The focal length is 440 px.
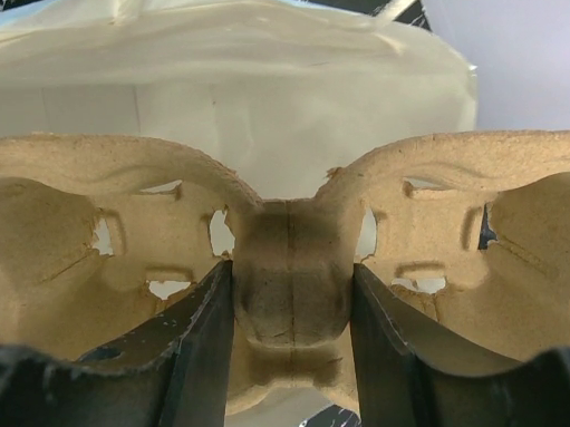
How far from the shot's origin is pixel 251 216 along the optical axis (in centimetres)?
12.6

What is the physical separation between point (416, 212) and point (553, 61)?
1.317 feet

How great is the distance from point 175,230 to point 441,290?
0.364 ft

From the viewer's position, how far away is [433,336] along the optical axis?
80 millimetres

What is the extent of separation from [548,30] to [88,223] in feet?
1.542

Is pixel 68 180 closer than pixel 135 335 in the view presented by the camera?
No

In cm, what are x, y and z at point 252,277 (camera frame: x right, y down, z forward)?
(-1.0, 1.9, 13.1)

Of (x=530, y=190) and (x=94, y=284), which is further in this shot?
(x=94, y=284)

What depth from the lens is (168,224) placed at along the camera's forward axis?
174 mm

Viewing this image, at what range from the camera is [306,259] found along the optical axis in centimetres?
12.9

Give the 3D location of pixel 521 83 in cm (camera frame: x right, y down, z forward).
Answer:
(27.6, -15.3, 49.8)

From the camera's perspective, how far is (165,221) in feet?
0.567

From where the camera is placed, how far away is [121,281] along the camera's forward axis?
7.17 inches

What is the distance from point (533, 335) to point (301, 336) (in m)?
0.085

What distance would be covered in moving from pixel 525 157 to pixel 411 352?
74 mm

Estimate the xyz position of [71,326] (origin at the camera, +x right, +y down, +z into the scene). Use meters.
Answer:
(-0.079, 0.042, 0.164)

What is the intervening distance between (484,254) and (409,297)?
0.035 m

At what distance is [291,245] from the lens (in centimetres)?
12.8

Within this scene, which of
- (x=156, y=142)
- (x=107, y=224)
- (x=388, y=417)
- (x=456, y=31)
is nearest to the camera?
(x=388, y=417)

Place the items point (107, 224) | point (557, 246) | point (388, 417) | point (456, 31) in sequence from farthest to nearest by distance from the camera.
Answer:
point (456, 31) → point (107, 224) → point (557, 246) → point (388, 417)

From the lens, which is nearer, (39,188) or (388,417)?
(388,417)

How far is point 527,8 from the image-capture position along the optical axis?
0.429 meters

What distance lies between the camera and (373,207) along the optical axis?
0.531 ft
